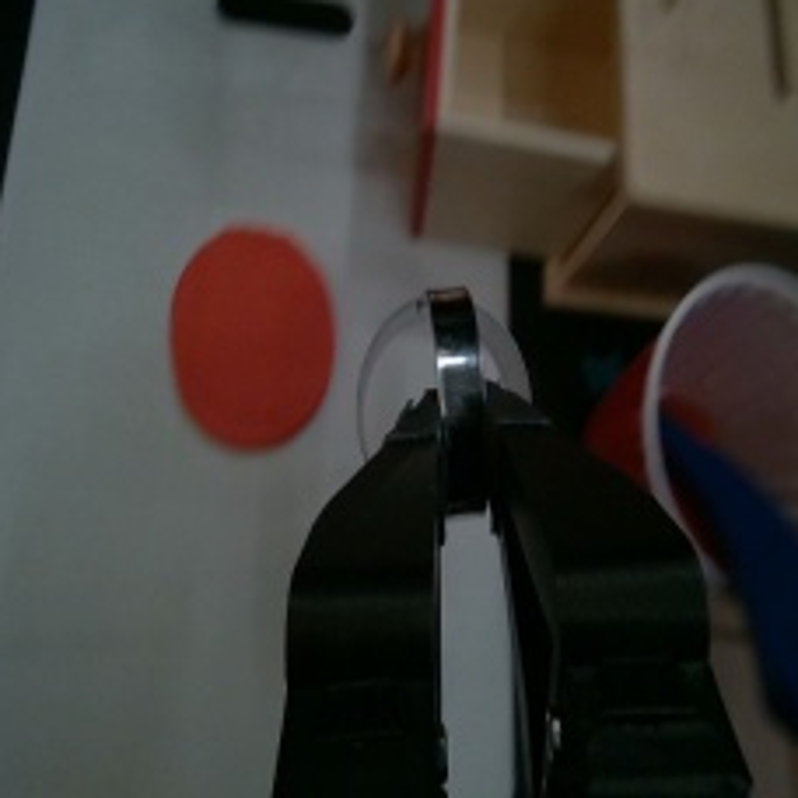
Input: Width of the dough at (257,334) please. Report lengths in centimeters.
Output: 9.0 centimeters
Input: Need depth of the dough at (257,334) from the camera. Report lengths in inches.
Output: 12.1 inches
